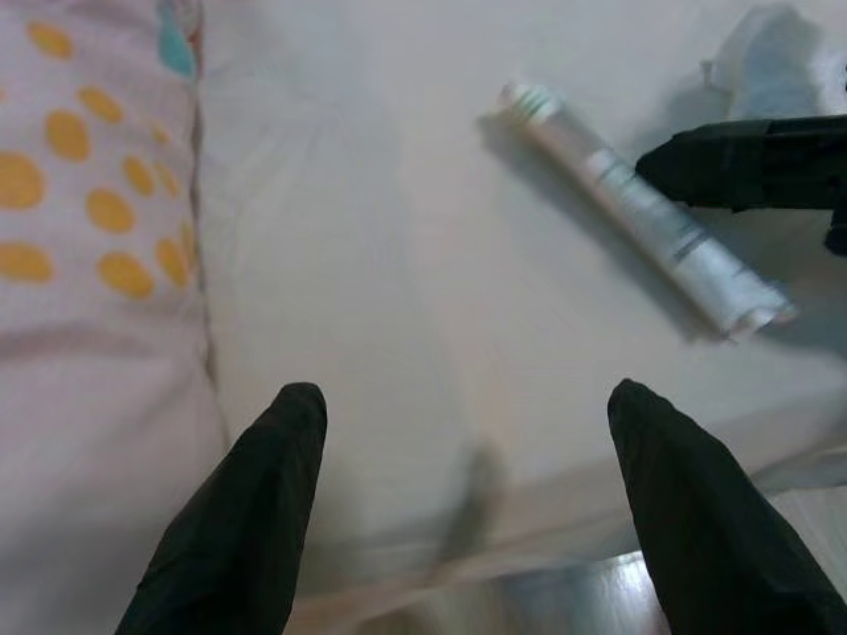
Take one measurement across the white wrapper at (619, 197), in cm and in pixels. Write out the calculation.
Physical size ≈ 14.1 cm
Opposite edges: (502, 94), (764, 324)
Size in pixels = √((764 - 502)² + (324 - 94)²) = 349 px
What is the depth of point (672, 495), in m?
0.079
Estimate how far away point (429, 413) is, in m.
0.187
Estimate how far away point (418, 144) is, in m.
0.232
